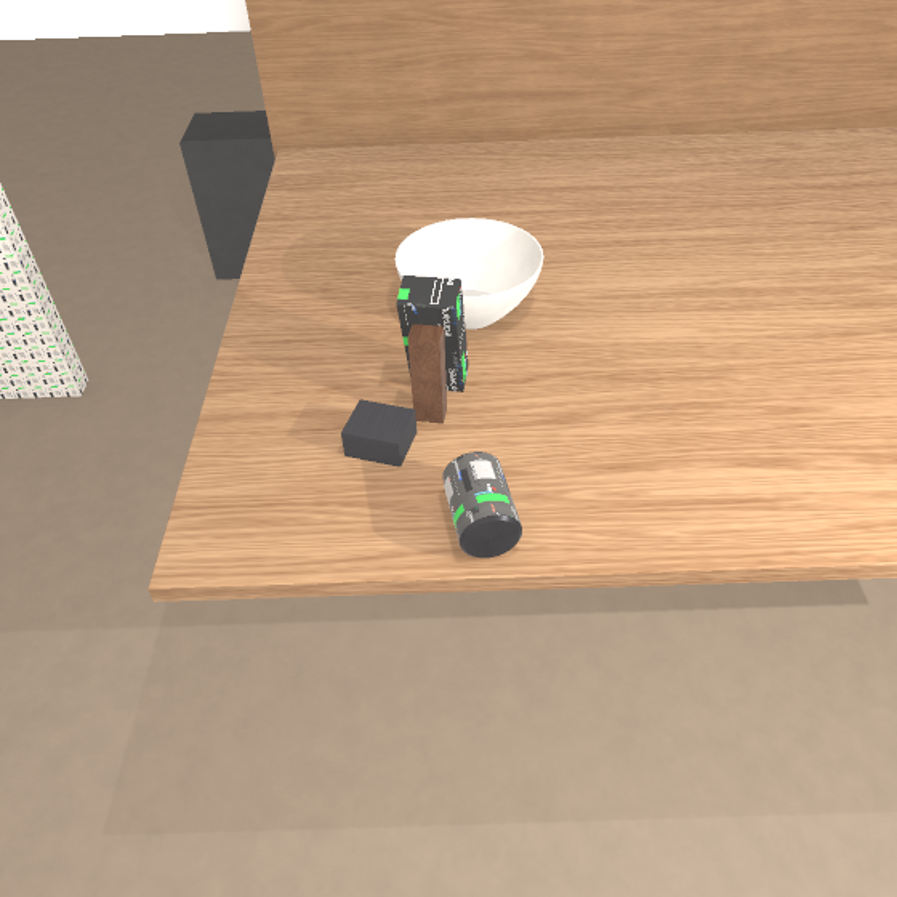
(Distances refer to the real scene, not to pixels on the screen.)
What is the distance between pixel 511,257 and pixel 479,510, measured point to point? 55 centimetres
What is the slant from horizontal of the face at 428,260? 58 degrees
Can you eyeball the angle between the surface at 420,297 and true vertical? 74 degrees
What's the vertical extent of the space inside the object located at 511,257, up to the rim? 10 centimetres
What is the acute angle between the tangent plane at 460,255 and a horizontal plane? 56 degrees
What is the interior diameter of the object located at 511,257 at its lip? 22 centimetres
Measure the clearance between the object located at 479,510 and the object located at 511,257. 28 centimetres
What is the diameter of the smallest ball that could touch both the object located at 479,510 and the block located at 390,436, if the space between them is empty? 8 centimetres
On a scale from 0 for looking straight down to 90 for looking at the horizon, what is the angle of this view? 45 degrees
